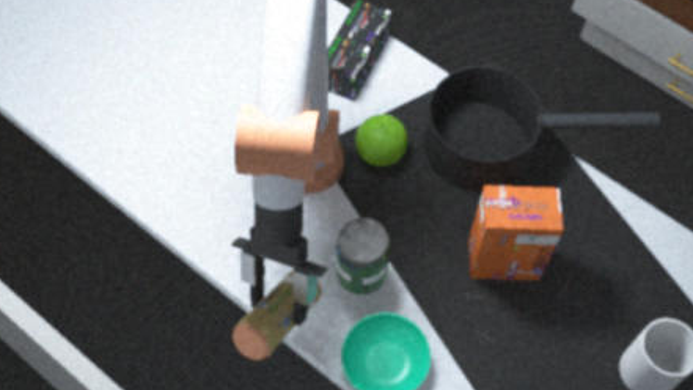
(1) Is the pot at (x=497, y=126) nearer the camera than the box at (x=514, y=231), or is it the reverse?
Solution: The box.
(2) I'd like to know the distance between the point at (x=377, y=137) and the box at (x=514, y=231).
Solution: Roughly 0.27 m.
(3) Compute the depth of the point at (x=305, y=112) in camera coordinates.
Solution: Roughly 0.97 m.
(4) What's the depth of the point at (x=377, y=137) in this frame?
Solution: Roughly 1.30 m.
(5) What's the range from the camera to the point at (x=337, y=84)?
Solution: Roughly 1.39 m.
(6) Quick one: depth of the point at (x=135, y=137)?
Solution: Roughly 1.38 m.
